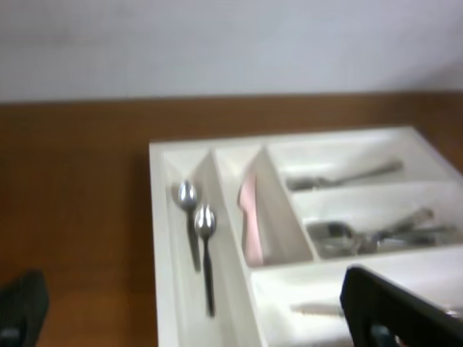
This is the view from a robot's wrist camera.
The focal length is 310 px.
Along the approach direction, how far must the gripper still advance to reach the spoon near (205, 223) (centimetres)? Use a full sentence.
To be level with the spoon near (205, 223), the gripper must still advance 26 centimetres.
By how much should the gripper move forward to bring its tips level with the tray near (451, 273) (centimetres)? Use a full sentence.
Along the tool axis, the tray near (451, 273) sits beyond the tool tip by 21 centimetres.
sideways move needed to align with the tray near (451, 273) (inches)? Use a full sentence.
I need to move sideways to line up with the tray near (451, 273), and the move is 12 inches to the right.
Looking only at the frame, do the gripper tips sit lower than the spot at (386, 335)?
No.
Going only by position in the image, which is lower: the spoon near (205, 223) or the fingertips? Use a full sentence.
The fingertips are lower in the image.
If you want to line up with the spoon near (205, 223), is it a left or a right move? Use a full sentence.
To grasp the spoon near (205, 223), the jaws have to slide right.
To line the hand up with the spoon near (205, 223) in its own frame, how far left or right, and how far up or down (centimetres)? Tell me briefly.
Go 1 centimetre to the right and 16 centimetres down.
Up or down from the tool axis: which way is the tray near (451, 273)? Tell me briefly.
Shift down.
